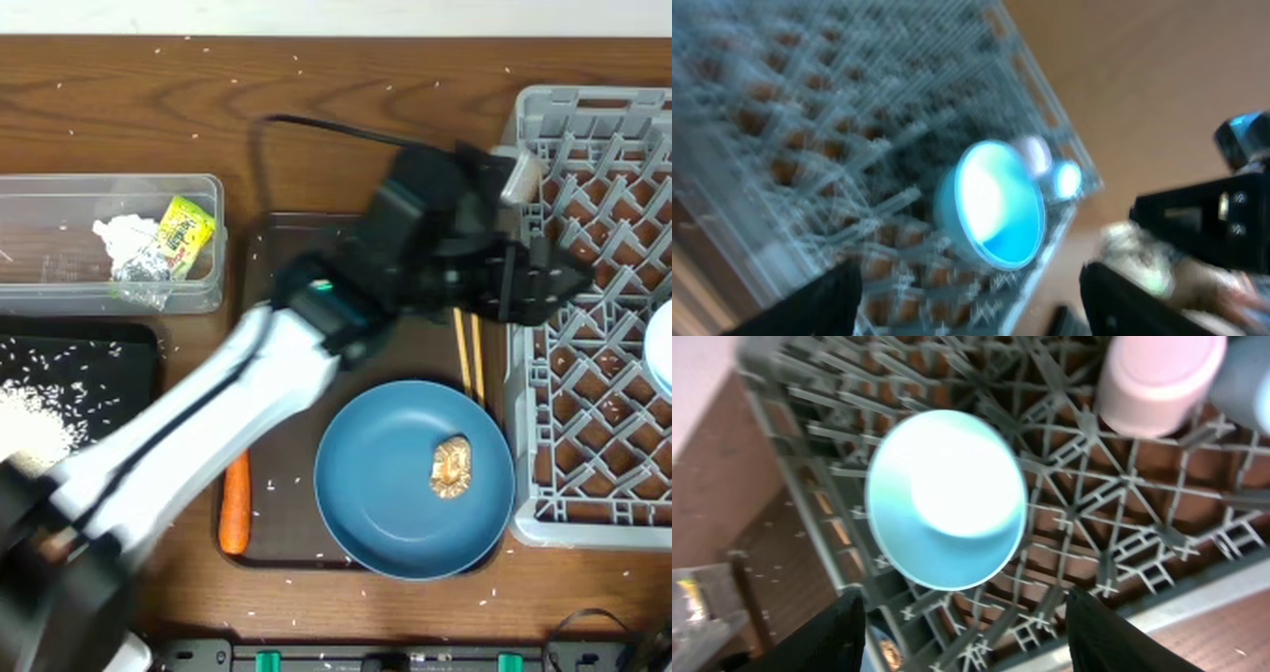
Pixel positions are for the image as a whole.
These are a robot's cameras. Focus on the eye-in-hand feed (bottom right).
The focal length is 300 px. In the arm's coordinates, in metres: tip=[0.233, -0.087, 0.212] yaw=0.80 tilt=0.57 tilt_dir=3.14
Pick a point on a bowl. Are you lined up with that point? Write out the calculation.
Bowl: pixel (948, 499)
Where the gripper would land: (1061, 533)
Offset right in the image: about -0.072 m
Offset up in the image: about 0.033 m
Image right, in the arm's axes = (cos(yaw), sin(yaw)) = (cos(0.80), sin(0.80)) = (0.697, 0.717)
Image up, in the arm's axes = (-sin(yaw), cos(yaw)) = (-0.717, 0.697)
Move = offset right * image right + offset up * image up = -0.072 * (0.697, 0.717) + 0.033 * (-0.717, 0.697) = (-0.074, -0.029) m
Target = tip + move = (0.233, -0.087) + (-0.074, -0.029) = (0.159, -0.116) m
Length of the move = sqrt((-0.074)^2 + (-0.029)^2) = 0.079 m
Lined up (within 0.02 m)? 0.079 >= 0.02, so no
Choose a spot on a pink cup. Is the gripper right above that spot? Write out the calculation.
Pink cup: pixel (1158, 378)
Where the gripper would land: (1061, 533)
Offset right in the image: about 0.065 m
Offset up in the image: about 0.102 m
Image right, in the arm's axes = (cos(yaw), sin(yaw)) = (cos(0.80), sin(0.80)) = (0.697, 0.717)
Image up, in the arm's axes = (-sin(yaw), cos(yaw)) = (-0.717, 0.697)
Move = offset right * image right + offset up * image up = 0.065 * (0.697, 0.717) + 0.102 * (-0.717, 0.697) = (-0.028, 0.118) m
Target = tip + move = (0.233, -0.087) + (-0.028, 0.118) = (0.205, 0.031) m
Length of the move = sqrt((-0.028)^2 + 0.118^2) = 0.121 m
Lined up (within 0.02 m)? 0.121 >= 0.02, so no
